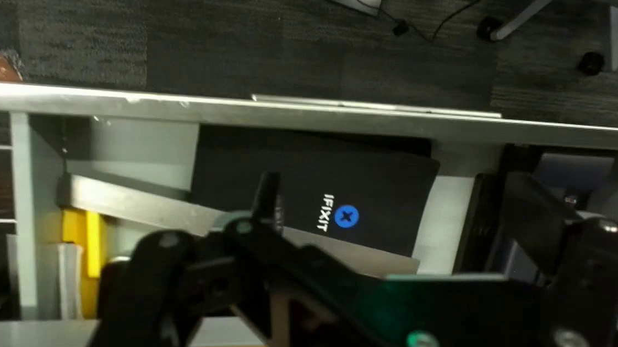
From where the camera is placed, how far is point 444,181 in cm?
39.5

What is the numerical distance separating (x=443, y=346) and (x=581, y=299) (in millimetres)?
30

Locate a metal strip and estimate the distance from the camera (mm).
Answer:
(144, 203), 335 mm

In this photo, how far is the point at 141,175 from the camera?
1.151ft

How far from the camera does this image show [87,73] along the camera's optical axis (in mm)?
1037

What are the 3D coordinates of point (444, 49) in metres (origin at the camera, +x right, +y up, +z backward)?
(0.398, 0.363, -1.167)

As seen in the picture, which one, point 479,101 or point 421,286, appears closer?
point 421,286

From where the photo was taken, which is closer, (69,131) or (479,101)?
(69,131)

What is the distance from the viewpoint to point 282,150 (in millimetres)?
333

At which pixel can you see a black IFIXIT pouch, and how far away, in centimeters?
(308, 173), 33.7 centimeters

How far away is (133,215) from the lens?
13.20 inches

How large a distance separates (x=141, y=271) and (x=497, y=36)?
1244 mm

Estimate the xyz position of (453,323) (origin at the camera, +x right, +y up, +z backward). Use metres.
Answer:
(0.029, -0.030, -0.080)

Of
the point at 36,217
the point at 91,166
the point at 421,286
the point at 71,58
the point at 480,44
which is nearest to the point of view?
the point at 421,286

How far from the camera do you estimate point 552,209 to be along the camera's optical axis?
0.126 meters

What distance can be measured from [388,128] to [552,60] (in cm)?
119.0

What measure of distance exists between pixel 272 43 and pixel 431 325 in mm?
1096

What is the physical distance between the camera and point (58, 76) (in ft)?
3.375

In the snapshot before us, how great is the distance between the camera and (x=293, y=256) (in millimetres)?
94
